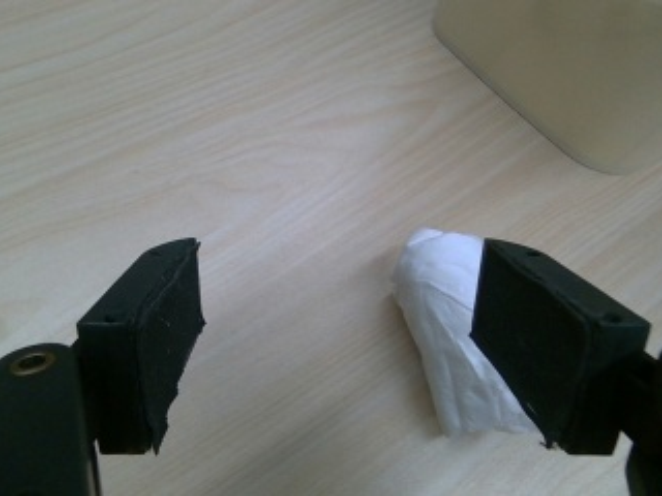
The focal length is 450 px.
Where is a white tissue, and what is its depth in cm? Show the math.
Location: (439, 259)
Edges: (427, 230), (484, 429)
Span in pixels = sqrt((484 - 427)^2 + (429 - 230)^2) = 207 px
True span: about 6.4 cm
Depth = focal length * true span / span in pixels = 450 * 6.4 / 207 = 13.9 cm
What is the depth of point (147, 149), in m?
0.20
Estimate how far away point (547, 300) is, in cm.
7.8
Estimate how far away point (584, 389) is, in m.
0.07
